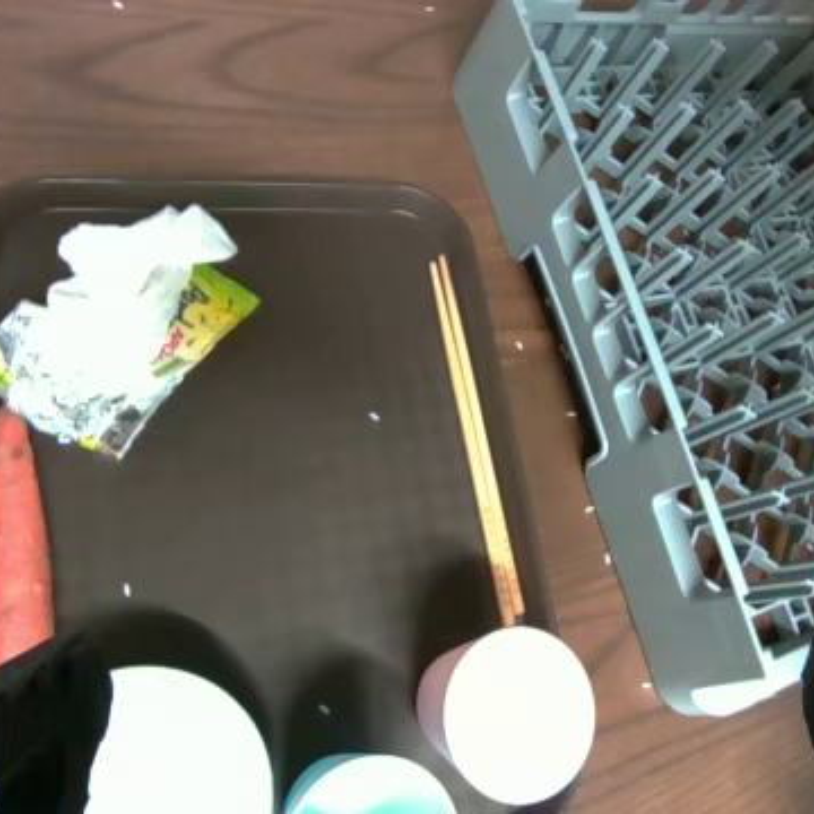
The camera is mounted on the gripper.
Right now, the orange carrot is 33.0 centimeters from the gripper tips.
